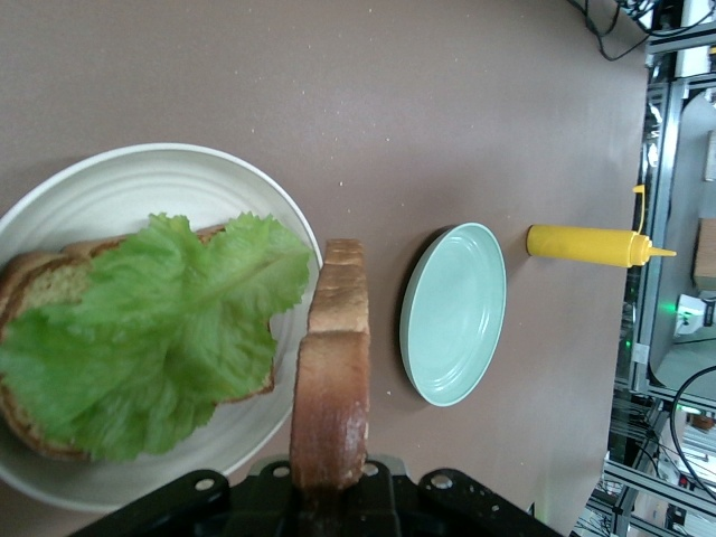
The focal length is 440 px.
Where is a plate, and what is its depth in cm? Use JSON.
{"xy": [134, 178], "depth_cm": 22.8}
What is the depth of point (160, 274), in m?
0.217
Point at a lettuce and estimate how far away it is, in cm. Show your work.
Pixel: (158, 323)
Edges: (39, 430), (296, 236)
Apparent size = √((296 − 39)² + (430 − 236)²) = 322 px
True size ≈ 17.1 cm
Depth = focal length × true size / apparent size = 440 × 17.1 / 322 = 23.4 cm
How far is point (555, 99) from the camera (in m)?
0.664
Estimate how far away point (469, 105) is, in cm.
48.4
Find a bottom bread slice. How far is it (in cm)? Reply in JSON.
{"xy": [35, 281], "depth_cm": 19.4}
